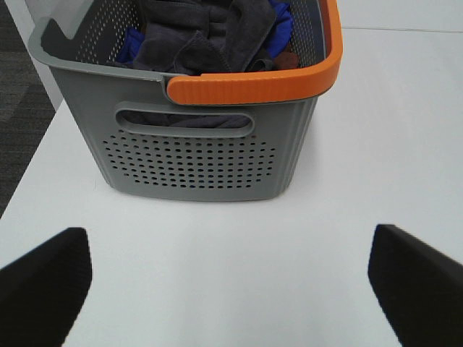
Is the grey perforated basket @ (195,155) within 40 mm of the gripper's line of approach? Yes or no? no
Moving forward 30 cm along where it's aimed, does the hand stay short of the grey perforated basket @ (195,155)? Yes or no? no
